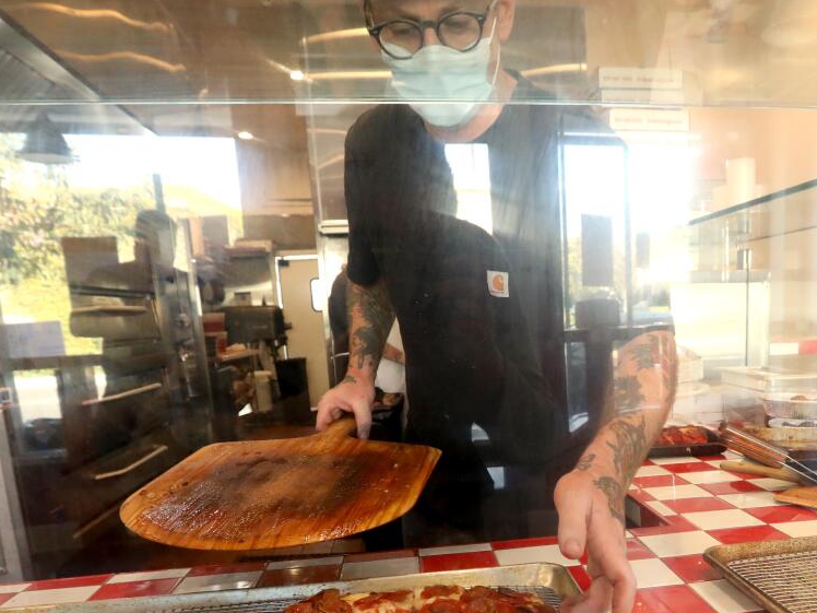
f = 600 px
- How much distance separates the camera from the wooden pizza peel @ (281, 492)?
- 28.1 inches
